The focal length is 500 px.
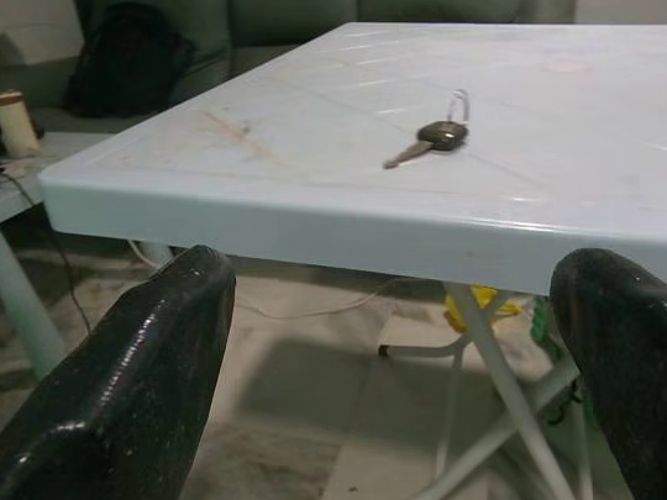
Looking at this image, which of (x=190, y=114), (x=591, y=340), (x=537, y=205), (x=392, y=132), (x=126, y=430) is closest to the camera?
(x=126, y=430)

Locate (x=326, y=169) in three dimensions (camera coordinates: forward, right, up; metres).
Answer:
(0.341, -0.005, 0.055)

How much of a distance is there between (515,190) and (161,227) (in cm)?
23.0

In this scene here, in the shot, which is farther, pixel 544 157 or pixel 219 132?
pixel 219 132

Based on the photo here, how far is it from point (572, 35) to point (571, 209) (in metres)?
0.638

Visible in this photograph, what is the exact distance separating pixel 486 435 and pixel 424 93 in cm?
45.1

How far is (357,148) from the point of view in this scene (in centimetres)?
37.2

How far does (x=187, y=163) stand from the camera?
368 millimetres

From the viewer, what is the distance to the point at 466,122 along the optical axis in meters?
0.405

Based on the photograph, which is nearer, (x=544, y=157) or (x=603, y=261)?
(x=603, y=261)

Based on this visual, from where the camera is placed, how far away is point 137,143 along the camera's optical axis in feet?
1.349

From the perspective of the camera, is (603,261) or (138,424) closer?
(138,424)

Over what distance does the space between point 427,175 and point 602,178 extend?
0.105 meters

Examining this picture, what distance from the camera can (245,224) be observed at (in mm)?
320

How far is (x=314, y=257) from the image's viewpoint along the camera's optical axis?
0.313m

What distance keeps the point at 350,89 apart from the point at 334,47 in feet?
0.900

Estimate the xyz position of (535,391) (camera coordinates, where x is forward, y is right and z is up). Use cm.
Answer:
(59.2, 24.0, -16.9)

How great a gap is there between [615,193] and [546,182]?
38 mm

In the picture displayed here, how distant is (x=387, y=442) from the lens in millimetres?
1009

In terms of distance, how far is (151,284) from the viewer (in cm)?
8.0

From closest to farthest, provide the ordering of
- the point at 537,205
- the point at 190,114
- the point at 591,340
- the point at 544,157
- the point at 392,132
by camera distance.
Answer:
1. the point at 591,340
2. the point at 537,205
3. the point at 544,157
4. the point at 392,132
5. the point at 190,114

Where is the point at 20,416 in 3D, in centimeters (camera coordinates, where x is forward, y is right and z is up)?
(5.9, -3.5, -1.9)

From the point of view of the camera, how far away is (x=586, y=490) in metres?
0.756
